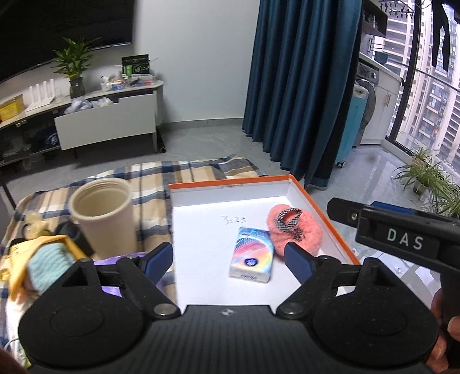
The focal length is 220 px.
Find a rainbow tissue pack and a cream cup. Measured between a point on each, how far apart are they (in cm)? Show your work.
Rainbow tissue pack: pixel (252, 253), depth: about 26.6 cm
Cream cup: pixel (104, 215), depth: about 20.4 cm
Offset across the image: about 17.3 cm
Depth offset = 26.6 - 20.4 = 6.2 cm
Distance = sqrt(offset across the image^2 + depth offset^2) = sqrt(17.3^2 + 6.2^2) = 18.4 cm
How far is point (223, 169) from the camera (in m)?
0.470
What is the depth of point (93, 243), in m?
0.227
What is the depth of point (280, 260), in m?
0.289
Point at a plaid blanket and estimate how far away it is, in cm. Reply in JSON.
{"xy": [161, 178], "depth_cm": 43.5}
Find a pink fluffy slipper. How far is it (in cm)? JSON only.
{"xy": [298, 230], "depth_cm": 27.5}
